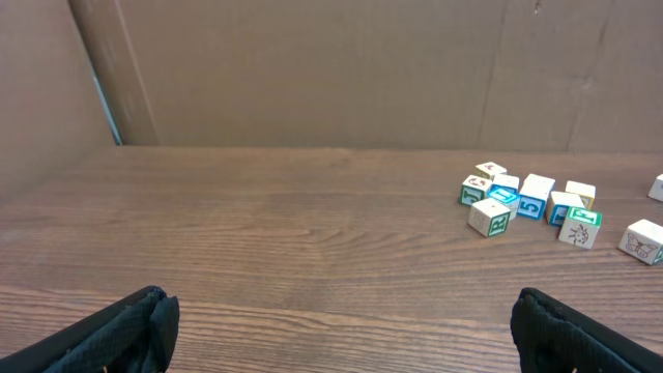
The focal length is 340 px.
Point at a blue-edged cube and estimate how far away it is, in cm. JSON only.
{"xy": [531, 205], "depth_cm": 40.5}
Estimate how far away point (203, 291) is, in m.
0.333
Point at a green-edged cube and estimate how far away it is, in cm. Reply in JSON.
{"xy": [490, 217], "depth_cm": 37.1}
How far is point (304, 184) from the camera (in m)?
0.511
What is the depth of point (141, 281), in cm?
34.8
